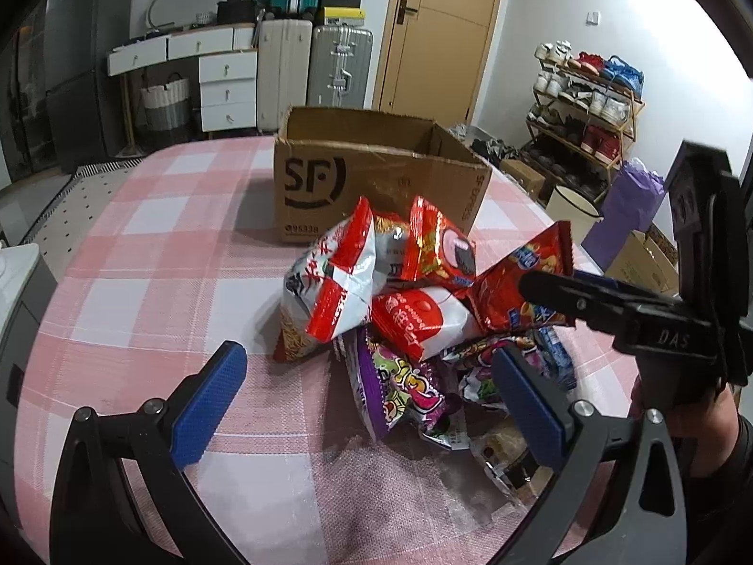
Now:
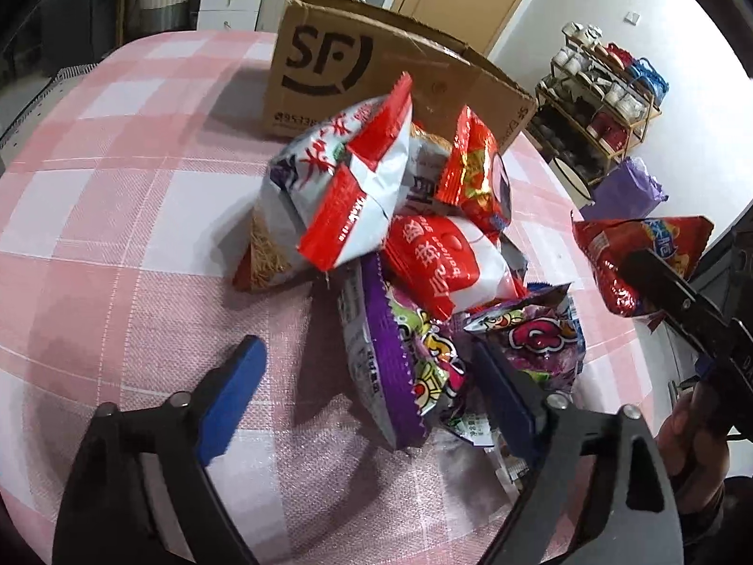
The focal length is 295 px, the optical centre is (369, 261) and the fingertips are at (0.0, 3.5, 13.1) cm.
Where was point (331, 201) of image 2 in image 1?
[323, 301]
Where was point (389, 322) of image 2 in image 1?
[372, 369]
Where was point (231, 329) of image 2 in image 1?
[275, 389]
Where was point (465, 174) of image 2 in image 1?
[421, 255]
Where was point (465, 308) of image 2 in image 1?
[440, 349]
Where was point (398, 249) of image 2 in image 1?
[383, 319]
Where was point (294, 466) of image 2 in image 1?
[325, 477]
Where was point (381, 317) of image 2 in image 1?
[368, 366]
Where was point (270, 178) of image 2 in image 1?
[287, 287]
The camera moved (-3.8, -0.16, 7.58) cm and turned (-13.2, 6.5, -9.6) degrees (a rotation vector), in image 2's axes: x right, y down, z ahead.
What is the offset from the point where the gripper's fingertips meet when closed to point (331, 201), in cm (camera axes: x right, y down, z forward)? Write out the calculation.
In image 1: (323, 301)
Lens distortion: small
Without the rotation = (323, 301) rotated by (13.2, -6.5, 9.6) degrees = (288, 222)
Shift in x = 288 - 331 = -43 px
Pixels from centre = 288 - 369 = -81 px
Depth = (focal length · move right - pixels from centre · move ahead) / shift = (295 · (-3.8) - (-81) · 7.58) / (-43) = (-1121 - (-613.98)) / (-43) = -507.02 / (-43) = 11.8 cm
Right of the camera = (x - centre x) · depth / focal length = (331 - 369) · 11.8 / 295 = -1.5 cm
Down from the camera = (y - centre y) · depth / focal length = (201 - 261) · 11.8 / 295 = -2.4 cm
Offset = (right, down, depth) - fingertips = (-1.5, -2.4, 11.8) - (0.0, 3.5, 13.1) = (-1.5, -5.9, -1.3) cm
Is that point where the fingertips would close? no
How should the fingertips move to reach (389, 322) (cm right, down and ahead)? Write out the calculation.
In image 1: (372, 369)
Lens distortion: small
Without the rotation = (372, 369) rotated by (13.2, -6.5, 9.6) degrees = (327, 294)
Shift in x = 327 - 389 = -62 px
Pixels from centre = 327 - 369 = -42 px
Depth = (focal length · move right - pixels from centre · move ahead) / shift = (295 · (-3.8) - (-42) · 7.58) / (-62) = (-1121 - (-318.36)) / (-62) = -802.64 / (-62) = 12.9 cm
Right of the camera = (x - centre x) · depth / focal length = (389 - 369) · 12.9 / 295 = 0.9 cm
Down from the camera = (y - centre y) · depth / focal length = (322 - 261) · 12.9 / 295 = 2.7 cm
Offset = (right, down, depth) - fingertips = (0.9, 2.7, 12.9) - (0.0, 3.5, 13.1) = (0.9, -0.8, -0.2) cm
Is that point where the fingertips would close? yes
